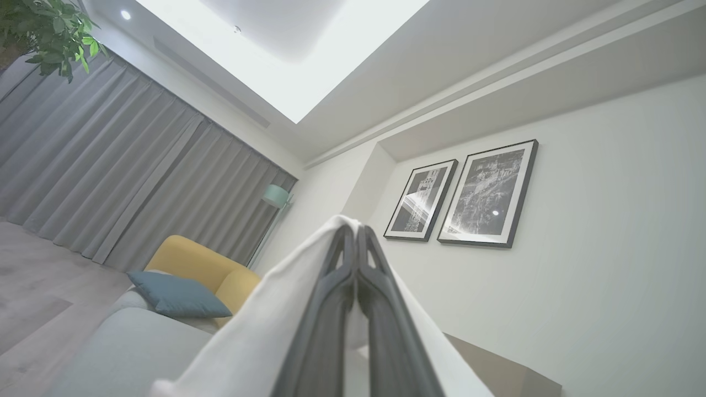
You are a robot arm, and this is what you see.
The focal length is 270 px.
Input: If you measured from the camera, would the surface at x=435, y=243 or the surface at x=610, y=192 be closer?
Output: surface at x=610, y=192
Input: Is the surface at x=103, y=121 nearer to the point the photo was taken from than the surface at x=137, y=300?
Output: Nope.
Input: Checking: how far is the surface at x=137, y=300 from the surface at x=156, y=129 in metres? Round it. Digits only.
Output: 2.5
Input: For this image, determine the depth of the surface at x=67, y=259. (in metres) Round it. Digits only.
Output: 2.3
